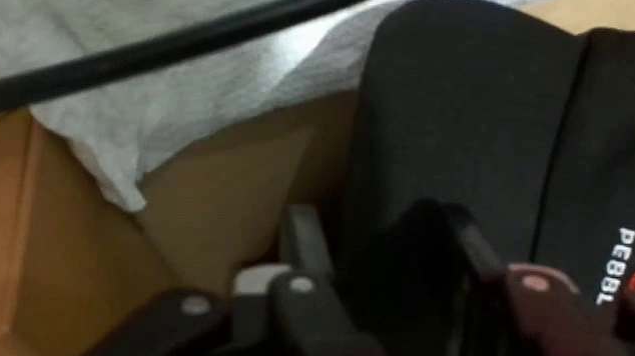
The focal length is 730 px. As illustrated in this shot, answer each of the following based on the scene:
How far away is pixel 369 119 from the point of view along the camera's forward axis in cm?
19.5

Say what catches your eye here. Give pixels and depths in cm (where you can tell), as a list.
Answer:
- black cap [473,110]: 20.1 cm
- black cable [201,35]

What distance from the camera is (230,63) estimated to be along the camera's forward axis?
0.621 feet

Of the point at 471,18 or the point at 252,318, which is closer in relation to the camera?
the point at 252,318

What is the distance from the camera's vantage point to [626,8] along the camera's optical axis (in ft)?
0.909

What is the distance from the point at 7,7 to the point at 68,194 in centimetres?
4.7

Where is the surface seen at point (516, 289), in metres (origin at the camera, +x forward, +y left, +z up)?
(0.131, -0.034, -0.019)

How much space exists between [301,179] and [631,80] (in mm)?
99

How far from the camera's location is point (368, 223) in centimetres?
19.2

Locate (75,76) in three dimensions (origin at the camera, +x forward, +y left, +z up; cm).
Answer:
(13.5, 4.6, 1.9)

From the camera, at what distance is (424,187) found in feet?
0.633

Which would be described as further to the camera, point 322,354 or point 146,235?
point 146,235

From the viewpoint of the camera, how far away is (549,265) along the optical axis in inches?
7.79

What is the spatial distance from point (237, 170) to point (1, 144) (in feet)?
0.244

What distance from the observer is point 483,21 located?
209mm

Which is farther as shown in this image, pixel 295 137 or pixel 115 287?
pixel 295 137

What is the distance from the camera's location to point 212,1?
18.1cm

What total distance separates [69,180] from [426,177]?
0.297 ft
